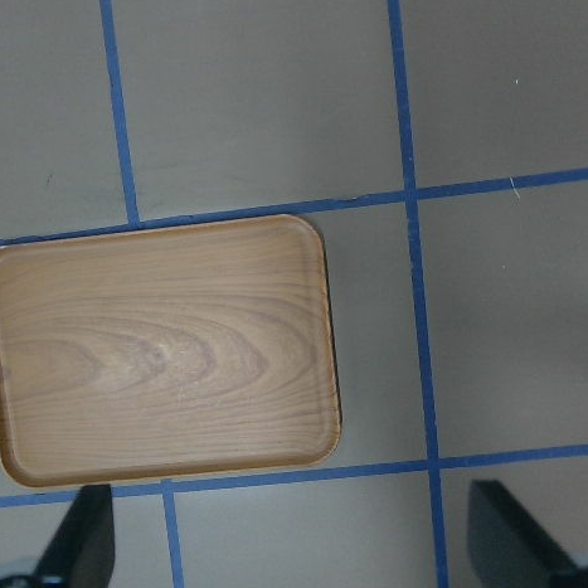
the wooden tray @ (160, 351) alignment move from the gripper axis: 9 cm to the left; 4 cm down
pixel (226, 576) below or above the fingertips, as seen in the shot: below
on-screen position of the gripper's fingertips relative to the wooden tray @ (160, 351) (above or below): below
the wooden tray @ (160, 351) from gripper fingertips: 38 cm
